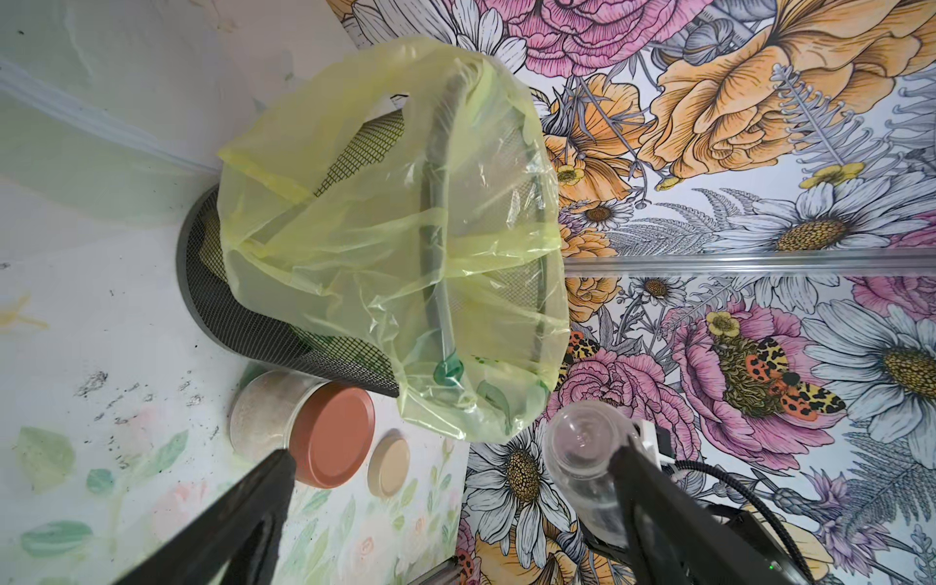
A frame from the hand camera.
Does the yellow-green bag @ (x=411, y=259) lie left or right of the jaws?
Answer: left
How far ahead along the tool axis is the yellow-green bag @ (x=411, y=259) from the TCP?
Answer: about 6.7 cm
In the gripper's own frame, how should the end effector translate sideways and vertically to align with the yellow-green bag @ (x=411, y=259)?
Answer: left: 2.0 cm, then up: 3.3 cm
